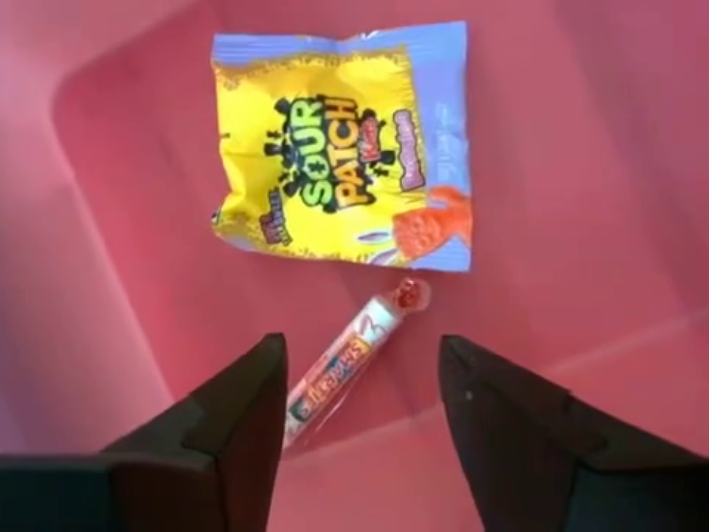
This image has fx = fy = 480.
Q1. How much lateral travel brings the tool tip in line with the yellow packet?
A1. left 0.5 cm

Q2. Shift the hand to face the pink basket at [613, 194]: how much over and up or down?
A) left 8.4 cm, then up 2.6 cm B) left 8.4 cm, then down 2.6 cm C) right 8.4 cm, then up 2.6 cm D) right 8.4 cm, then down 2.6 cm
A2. C)

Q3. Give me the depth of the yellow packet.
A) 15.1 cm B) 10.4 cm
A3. A)

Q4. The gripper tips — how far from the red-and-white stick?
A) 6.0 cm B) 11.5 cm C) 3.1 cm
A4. A)

